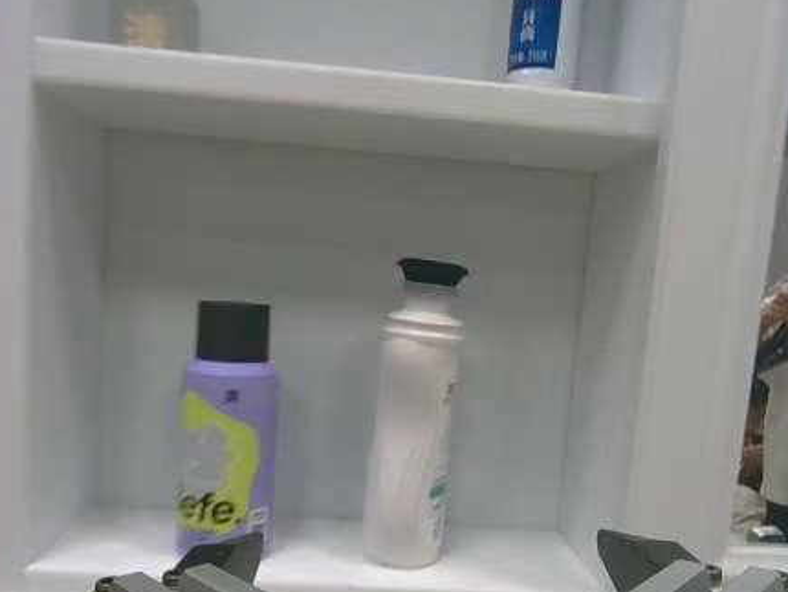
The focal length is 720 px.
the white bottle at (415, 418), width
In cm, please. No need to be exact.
It measures about 4cm.
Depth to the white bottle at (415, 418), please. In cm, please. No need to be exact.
Depth: 34cm.
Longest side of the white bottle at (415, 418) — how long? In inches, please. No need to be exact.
close to 6in
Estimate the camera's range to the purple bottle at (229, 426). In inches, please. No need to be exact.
The depth is 13in.
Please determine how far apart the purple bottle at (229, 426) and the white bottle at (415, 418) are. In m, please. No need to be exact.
About 0.09m.
